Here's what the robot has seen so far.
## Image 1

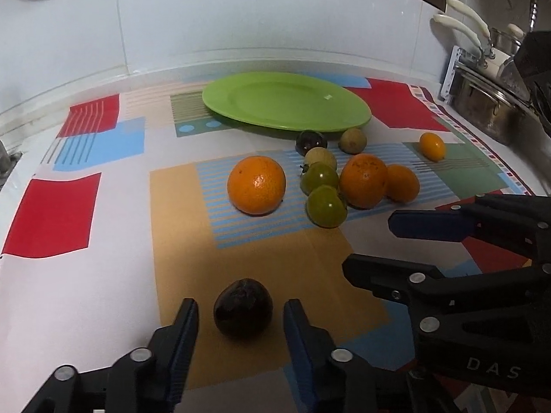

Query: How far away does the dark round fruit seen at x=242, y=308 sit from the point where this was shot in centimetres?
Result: 11.7 centimeters
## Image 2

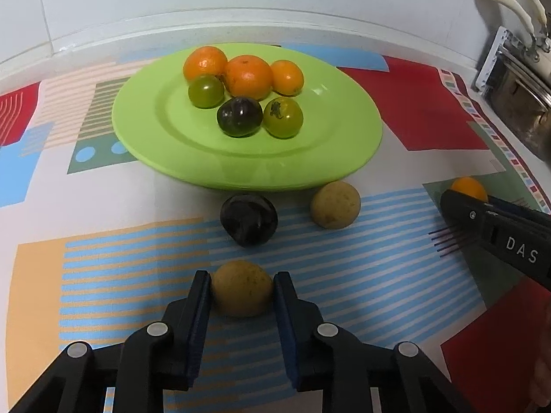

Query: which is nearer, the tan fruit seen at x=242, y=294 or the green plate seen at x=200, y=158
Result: The tan fruit
